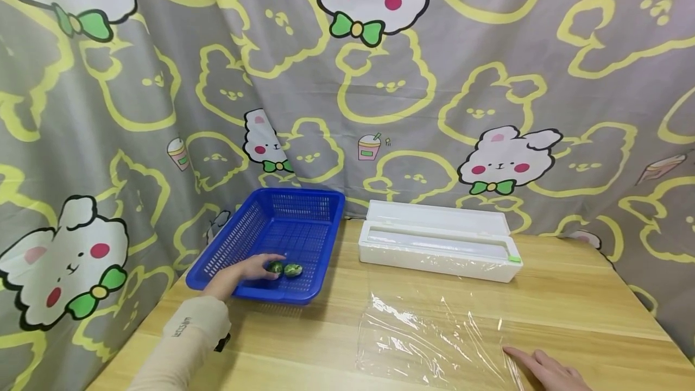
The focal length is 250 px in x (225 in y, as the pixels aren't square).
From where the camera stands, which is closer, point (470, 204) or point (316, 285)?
point (316, 285)

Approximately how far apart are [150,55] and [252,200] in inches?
15.25

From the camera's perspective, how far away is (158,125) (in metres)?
0.505

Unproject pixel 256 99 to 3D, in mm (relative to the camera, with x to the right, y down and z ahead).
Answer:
(-206, -243, 571)

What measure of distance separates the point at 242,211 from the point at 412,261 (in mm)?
437

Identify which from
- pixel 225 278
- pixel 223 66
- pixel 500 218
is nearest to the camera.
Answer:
pixel 225 278

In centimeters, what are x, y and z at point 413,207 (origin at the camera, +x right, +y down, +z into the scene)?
(16.8, 3.3, 64.3)

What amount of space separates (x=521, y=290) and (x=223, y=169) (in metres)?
0.814

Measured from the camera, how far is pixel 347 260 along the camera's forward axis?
62.7cm

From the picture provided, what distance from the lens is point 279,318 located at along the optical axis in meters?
0.515

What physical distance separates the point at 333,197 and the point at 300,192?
0.094 metres

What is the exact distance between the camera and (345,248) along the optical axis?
661 millimetres

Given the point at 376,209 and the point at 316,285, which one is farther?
the point at 376,209

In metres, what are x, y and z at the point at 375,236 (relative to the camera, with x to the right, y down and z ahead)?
(0.066, 0.105, 0.602)

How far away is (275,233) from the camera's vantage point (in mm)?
719

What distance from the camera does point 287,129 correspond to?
58.5 cm

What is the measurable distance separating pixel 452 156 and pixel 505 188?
0.523 feet

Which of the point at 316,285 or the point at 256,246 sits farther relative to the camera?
the point at 256,246

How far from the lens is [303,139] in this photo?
0.612 meters

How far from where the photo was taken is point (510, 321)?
487 mm

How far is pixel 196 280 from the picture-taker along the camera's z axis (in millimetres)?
479

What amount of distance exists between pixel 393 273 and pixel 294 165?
1.264ft

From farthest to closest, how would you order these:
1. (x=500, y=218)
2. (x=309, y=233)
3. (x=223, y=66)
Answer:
(x=309, y=233) → (x=500, y=218) → (x=223, y=66)
